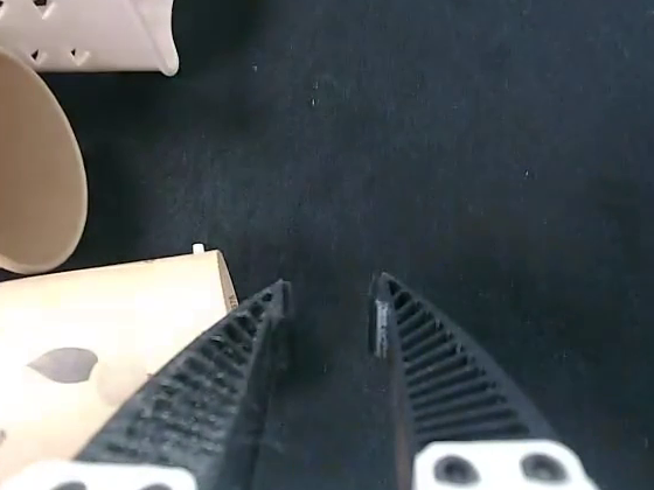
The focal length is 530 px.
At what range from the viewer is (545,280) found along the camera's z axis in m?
0.200

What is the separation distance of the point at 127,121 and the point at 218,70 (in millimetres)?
43

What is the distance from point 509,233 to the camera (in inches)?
8.04

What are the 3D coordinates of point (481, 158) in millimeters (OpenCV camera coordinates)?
(62, -35, 212)

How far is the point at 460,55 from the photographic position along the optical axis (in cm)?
22.3

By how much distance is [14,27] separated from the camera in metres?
0.179

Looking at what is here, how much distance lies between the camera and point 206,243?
20.7cm

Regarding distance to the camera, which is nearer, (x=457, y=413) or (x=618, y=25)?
(x=457, y=413)

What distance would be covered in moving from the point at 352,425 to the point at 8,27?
18.1 centimetres

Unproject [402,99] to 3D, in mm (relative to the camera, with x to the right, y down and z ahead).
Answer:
(31, -61, 219)

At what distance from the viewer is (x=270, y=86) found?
222 millimetres

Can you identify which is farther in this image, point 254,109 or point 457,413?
point 254,109

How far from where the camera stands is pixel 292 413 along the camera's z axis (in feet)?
0.633

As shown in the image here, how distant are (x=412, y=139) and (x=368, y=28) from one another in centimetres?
5.5

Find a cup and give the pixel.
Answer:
(74, 342)

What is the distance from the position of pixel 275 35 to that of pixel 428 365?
17.2 cm

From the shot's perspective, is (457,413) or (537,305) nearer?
(457,413)

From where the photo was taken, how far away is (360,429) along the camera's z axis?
0.628 ft
